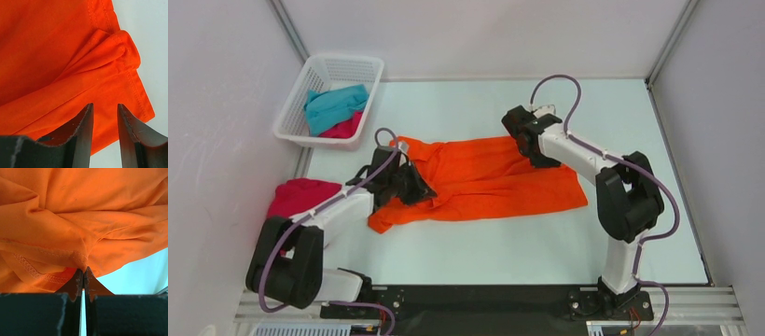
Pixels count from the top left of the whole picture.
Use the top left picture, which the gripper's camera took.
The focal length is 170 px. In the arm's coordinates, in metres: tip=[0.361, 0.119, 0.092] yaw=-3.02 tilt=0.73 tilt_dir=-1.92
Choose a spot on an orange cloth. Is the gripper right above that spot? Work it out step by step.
Orange cloth: pixel (31, 49)
Spot straight below the gripper: (88, 89)
Error right in the image ≈ -0.056 m
Error up in the image ≈ 0.046 m
Image right, in the arm's axes = (cos(yaw), sin(yaw)) = (cos(-3.02), sin(-3.02)) = (-0.993, -0.121)
Image up, in the arm's axes = (-sin(yaw), cos(yaw)) = (0.121, -0.993)
Move = error right × image right + error up × image up = -0.056 × (-0.993, -0.121) + 0.046 × (0.121, -0.993) = (0.061, -0.039) m
Goal = tip + move = (0.361, 0.119) + (0.061, -0.039) = (0.422, 0.080) m
Distance to move = √(0.061² + (-0.039)²) = 0.072 m
Lined up (within 0.02 m)? 0.072 ≥ 0.02, so no
